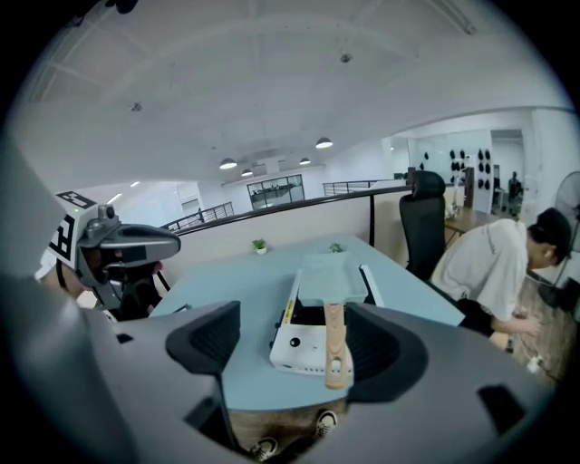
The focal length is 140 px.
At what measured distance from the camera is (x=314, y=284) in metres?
0.377

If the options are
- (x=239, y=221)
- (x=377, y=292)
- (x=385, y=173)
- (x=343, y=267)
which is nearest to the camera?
(x=377, y=292)

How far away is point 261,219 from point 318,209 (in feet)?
1.251

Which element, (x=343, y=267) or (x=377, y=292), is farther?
(x=343, y=267)

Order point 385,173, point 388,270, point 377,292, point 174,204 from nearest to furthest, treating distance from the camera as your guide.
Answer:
point 377,292
point 388,270
point 385,173
point 174,204

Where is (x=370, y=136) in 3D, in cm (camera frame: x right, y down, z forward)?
(221.0, -271.9, 305.0)

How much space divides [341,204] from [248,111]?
3.926 metres

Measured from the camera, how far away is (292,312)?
1.090 ft

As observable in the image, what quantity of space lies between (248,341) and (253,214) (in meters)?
0.704

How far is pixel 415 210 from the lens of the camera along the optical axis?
62.7cm

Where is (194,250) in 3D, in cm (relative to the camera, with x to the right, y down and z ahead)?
(-70.5, 12.7, 86.9)

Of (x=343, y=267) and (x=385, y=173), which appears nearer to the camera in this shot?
(x=343, y=267)

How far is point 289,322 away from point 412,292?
0.433 meters

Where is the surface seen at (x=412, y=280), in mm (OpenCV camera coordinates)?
(470, 183, 410)

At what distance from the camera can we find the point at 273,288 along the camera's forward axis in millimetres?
547

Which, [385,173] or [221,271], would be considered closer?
[221,271]

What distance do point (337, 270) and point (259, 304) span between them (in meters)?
0.311

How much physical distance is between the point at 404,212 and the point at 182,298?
1.259 metres

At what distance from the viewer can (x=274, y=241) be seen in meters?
0.918

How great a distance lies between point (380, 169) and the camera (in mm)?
3580

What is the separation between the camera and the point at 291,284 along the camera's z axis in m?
0.558

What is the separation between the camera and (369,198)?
910 mm

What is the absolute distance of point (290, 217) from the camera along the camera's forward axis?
88.6cm
